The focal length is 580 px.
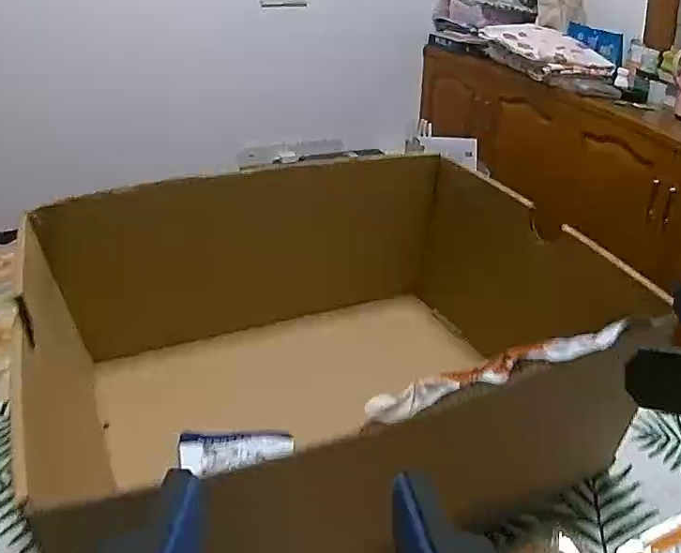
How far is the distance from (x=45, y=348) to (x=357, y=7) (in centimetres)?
202.1

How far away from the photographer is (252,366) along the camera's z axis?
0.392 metres

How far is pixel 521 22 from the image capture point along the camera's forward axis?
1947 mm

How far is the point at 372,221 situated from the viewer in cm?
43.6

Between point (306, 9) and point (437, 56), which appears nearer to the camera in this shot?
point (306, 9)

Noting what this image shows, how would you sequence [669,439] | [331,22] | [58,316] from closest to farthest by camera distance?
[58,316]
[669,439]
[331,22]

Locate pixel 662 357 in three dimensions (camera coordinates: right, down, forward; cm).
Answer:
(8.9, 2.0, 14.0)

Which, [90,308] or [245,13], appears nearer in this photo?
[90,308]

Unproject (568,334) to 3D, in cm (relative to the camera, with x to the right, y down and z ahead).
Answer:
(14.4, 3.3, 34.1)

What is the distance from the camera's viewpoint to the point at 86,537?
151 millimetres

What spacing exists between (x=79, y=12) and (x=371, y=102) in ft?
3.764

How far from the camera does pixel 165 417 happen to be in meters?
0.344

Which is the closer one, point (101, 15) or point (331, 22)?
point (101, 15)

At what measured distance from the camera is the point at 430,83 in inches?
86.23

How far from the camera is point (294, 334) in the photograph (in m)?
0.430

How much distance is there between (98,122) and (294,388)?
1686mm

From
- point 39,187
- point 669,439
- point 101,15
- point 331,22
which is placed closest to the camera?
point 669,439

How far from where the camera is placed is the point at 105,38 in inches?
64.15

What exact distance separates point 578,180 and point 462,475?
1587 millimetres

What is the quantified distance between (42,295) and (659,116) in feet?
5.483

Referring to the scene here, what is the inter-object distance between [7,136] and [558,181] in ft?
5.763

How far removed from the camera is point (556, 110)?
1.635 meters

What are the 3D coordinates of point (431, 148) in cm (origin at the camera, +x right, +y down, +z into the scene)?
(34.2, -47.9, 210.1)
